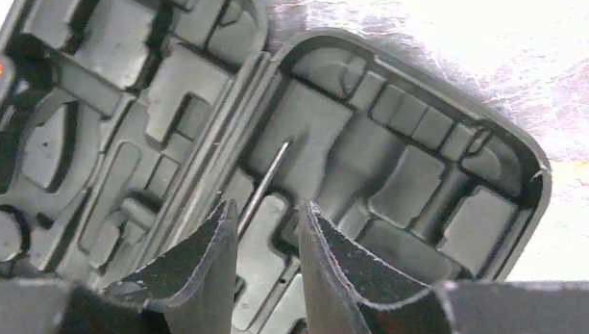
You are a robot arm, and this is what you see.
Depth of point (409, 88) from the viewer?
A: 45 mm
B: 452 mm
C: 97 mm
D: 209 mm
D: 209 mm
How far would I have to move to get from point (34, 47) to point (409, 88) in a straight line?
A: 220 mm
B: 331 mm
A: 220 mm
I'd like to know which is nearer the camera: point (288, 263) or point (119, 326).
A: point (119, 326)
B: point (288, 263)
A: point (119, 326)
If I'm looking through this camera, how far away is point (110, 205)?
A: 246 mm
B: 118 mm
A: 246 mm
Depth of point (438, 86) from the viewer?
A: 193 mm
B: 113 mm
A: 193 mm
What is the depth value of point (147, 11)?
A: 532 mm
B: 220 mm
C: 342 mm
B: 220 mm
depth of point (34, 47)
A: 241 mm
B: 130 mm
A: 241 mm
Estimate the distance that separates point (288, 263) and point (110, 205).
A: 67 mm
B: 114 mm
B: 114 mm
